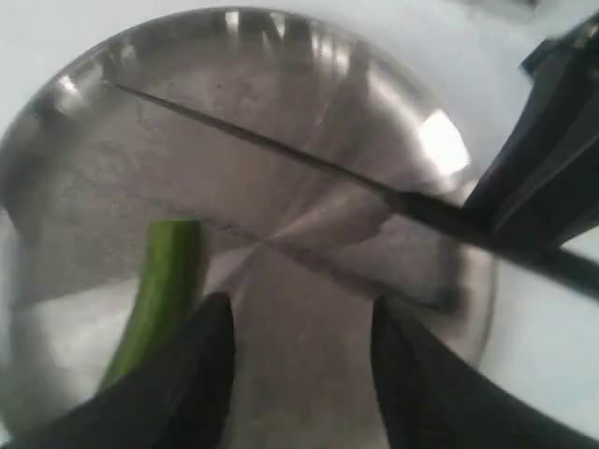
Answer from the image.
- Would moving the gripper 5 cm in its pointing direction leave it still before the vegetable located at x=175, y=264?
- yes
- For alignment with the vegetable located at x=175, y=264, what lateral step should the arm take?
- 5.9 cm to the left
